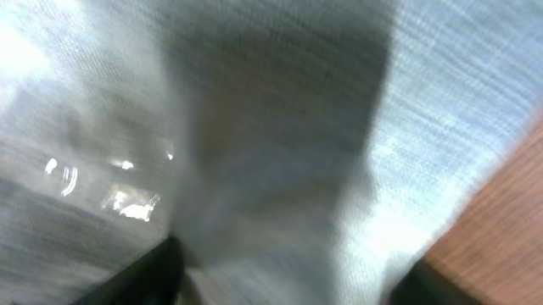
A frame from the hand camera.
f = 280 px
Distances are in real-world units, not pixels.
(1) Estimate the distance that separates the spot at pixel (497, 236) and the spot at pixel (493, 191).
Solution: 1.3 cm
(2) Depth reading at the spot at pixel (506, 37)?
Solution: 7.1 cm
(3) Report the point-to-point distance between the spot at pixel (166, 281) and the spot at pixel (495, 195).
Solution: 9.5 cm
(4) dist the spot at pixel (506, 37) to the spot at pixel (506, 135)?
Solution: 2.6 cm
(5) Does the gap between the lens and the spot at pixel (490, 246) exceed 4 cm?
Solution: Yes
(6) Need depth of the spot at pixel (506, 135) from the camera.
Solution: 7.6 cm
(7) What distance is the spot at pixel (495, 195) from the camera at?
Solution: 8.1 cm
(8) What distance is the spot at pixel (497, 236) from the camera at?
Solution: 8.1 cm
